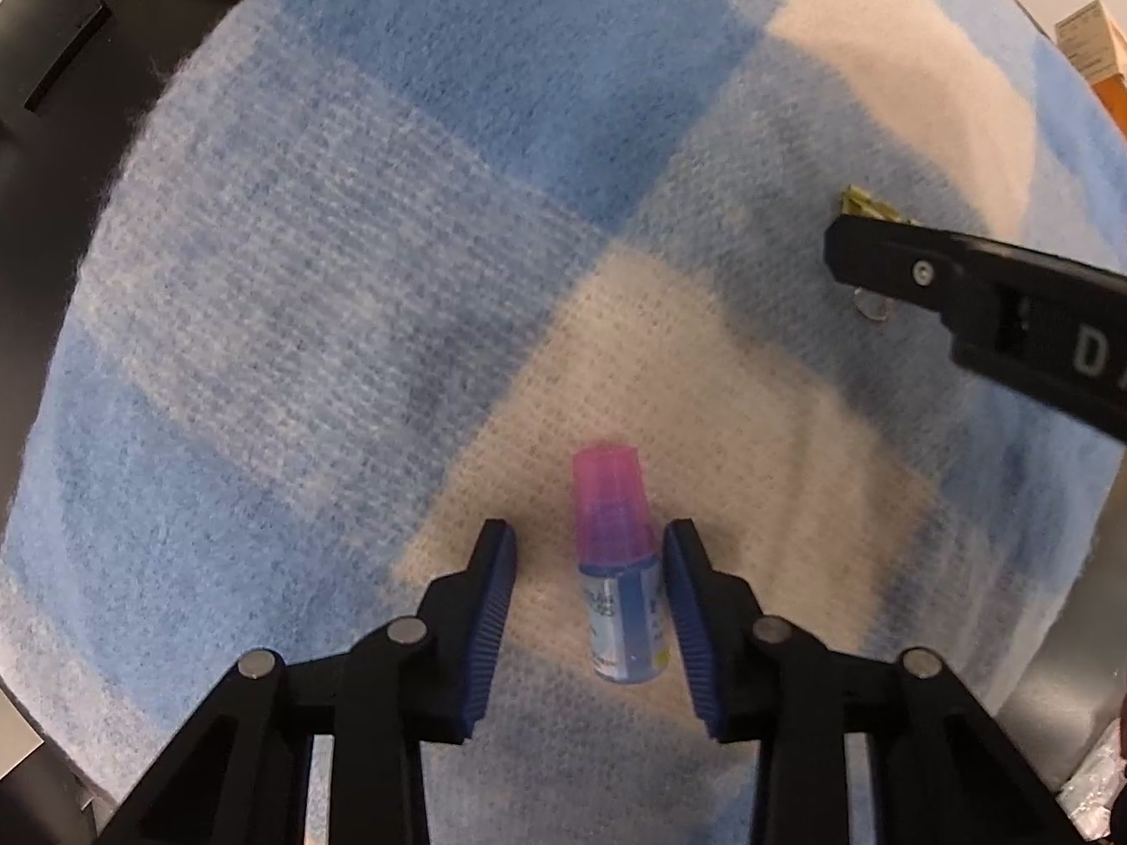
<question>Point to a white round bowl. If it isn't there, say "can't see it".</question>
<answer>can't see it</answer>
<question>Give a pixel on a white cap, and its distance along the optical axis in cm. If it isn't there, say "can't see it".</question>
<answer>can't see it</answer>
